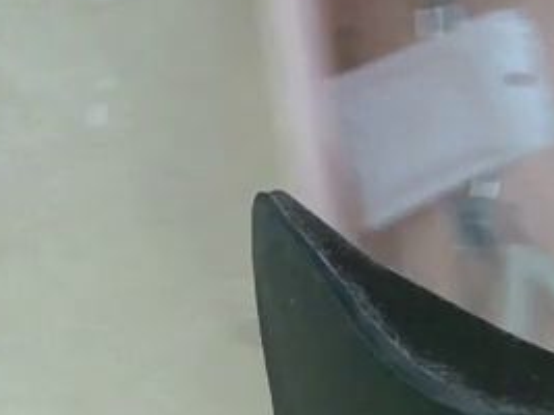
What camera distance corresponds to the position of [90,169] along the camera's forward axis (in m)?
0.38

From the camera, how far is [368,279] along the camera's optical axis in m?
0.11

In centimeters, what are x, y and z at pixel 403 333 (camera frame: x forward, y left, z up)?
(9.1, -1.2, -1.2)

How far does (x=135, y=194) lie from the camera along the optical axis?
0.38 meters

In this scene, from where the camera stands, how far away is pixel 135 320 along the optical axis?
380mm

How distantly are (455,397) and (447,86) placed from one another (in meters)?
0.33

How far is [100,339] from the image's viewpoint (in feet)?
1.24

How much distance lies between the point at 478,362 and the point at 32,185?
1.055 feet

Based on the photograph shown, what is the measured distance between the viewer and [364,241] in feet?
1.26

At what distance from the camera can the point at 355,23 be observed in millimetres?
386

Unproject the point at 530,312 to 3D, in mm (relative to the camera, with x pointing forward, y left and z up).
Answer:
(383, -96, -40)

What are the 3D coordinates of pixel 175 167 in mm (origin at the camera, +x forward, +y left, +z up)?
(384, 44, 17)

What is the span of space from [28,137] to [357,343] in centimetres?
31.6

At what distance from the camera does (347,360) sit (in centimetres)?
9.4

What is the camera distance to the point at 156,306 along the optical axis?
0.38 meters

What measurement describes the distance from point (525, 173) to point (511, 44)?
5.3cm

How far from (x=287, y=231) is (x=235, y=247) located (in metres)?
0.26

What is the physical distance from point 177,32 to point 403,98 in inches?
3.89
